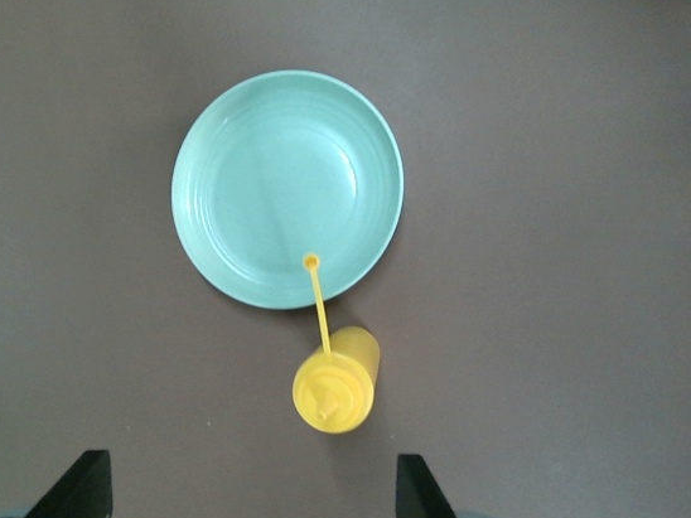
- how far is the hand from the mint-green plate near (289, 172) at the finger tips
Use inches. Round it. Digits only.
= 12
